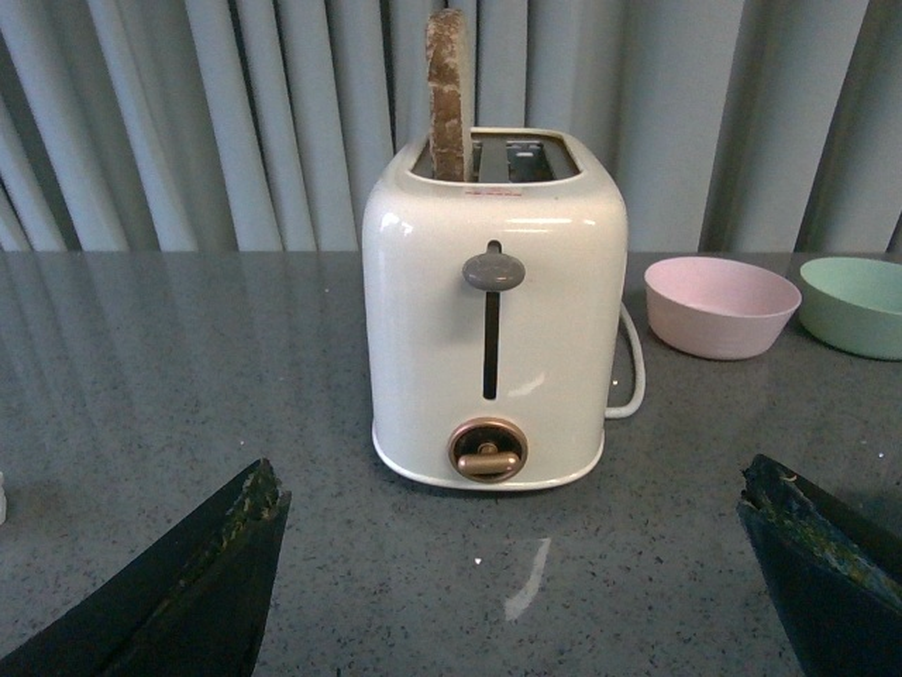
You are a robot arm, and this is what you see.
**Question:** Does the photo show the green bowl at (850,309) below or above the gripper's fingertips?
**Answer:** Above

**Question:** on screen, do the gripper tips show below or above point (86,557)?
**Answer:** Above

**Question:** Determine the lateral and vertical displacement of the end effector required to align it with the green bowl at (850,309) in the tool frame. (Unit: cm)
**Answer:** right: 29.1; down: 11.5

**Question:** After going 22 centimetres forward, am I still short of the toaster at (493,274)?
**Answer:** Nope

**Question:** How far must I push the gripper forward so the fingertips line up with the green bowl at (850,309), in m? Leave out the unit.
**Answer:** 0.296

